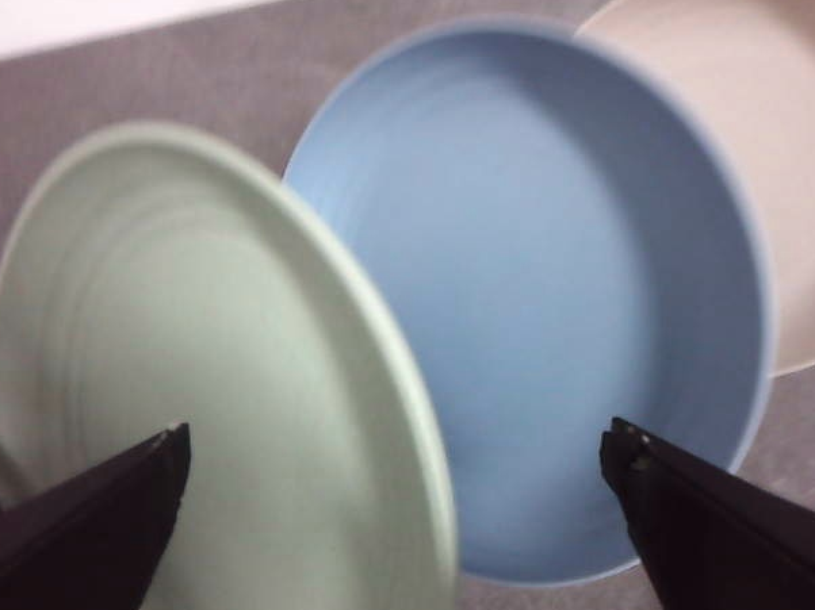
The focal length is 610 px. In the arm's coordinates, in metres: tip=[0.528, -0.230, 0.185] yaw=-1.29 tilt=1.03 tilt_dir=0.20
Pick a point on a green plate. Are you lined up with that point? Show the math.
Green plate: at (214, 384)
Where the gripper would land if lowered vertically: (389, 476)
Error right in the image ~ -0.051 m
Error up in the image ~ 0.040 m
Image right, in the arm's axes = (cos(yaw), sin(yaw)) = (cos(-1.29), sin(-1.29)) = (0.277, -0.961)
Image up, in the arm's axes = (-sin(yaw), cos(yaw)) = (0.961, 0.277)
Move = error right * image right + error up * image up = -0.051 * (0.277, -0.961) + 0.040 * (0.961, 0.277) = (0.024, 0.060) m
New position = tip + move = (0.528, -0.230) + (0.024, 0.060) = (0.552, -0.170) m
Length of the move = sqrt(0.024**2 + 0.060**2) = 0.065 m
Lined up (within 0.02 m)? 0.065 >= 0.02, so no
